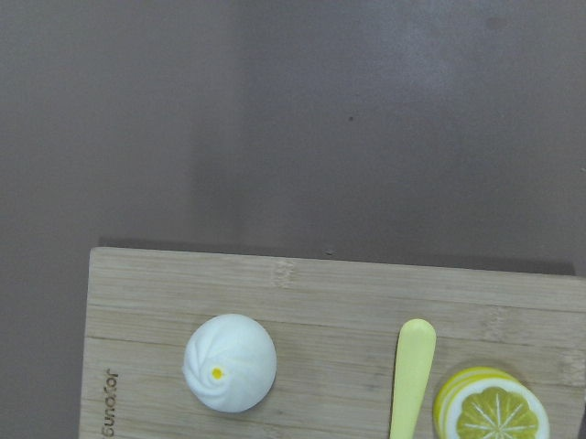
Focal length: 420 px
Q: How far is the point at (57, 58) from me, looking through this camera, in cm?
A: 33.4
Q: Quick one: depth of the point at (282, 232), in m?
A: 0.302
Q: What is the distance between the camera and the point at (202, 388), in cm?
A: 25.3
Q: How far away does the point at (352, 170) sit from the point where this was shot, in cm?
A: 29.5
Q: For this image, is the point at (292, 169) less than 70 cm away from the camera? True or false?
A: true
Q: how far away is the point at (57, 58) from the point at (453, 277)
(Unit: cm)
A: 33.8
